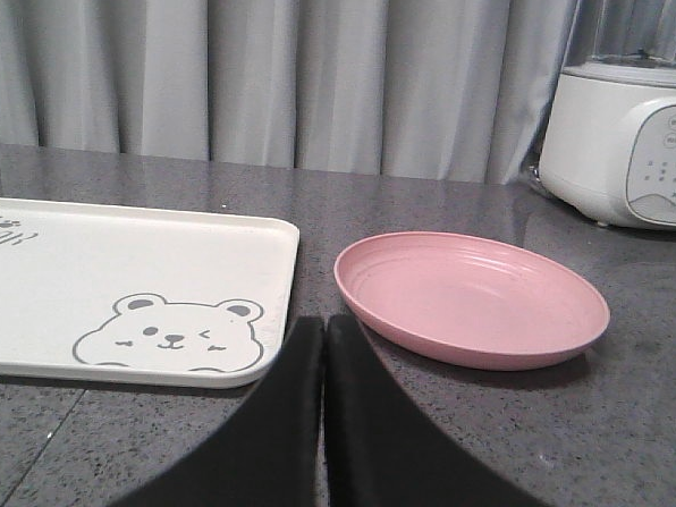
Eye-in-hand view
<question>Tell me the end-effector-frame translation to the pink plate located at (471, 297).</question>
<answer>Right: 11.7 cm, down: 14.9 cm, forward: 28.9 cm</answer>
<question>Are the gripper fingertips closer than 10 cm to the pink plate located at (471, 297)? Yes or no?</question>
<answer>No</answer>
